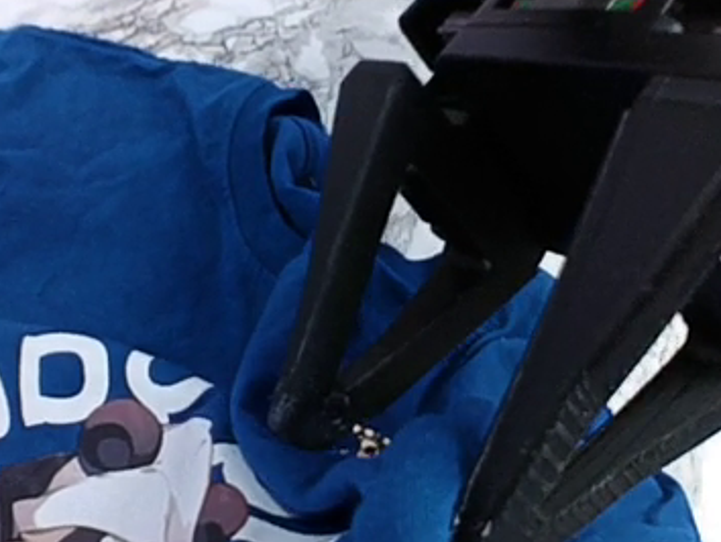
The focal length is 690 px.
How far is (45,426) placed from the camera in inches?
7.34

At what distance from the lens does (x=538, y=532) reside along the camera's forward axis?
98 millimetres

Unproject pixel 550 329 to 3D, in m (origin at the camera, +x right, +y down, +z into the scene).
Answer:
(0.025, 0.008, 0.089)

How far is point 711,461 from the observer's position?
241 millimetres

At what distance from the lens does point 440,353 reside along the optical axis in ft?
0.477

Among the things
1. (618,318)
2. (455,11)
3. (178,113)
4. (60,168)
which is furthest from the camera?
(178,113)

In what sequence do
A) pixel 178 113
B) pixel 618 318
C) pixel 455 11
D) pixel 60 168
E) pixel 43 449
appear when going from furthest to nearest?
pixel 178 113 → pixel 60 168 → pixel 43 449 → pixel 455 11 → pixel 618 318

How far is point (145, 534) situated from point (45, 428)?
44mm

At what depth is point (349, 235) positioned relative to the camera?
12.2cm

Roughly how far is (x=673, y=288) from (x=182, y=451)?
14.6cm

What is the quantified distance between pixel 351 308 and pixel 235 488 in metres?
0.079

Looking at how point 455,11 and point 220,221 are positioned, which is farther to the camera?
point 220,221

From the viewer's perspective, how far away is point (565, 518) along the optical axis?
3.94 inches

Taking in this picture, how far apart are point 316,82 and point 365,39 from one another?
55 mm

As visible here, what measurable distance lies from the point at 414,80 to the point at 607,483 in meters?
0.078

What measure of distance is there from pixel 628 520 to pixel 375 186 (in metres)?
0.139

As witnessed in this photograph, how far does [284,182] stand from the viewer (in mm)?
256

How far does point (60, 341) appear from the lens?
20.5 centimetres

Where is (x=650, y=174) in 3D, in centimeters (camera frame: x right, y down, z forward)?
(3.7, -1.2, 8.3)

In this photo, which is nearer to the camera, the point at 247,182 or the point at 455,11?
the point at 455,11

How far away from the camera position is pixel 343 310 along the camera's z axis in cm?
12.3

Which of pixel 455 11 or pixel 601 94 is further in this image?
pixel 455 11

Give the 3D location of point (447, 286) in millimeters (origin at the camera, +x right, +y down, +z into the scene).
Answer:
(19, 3, 152)
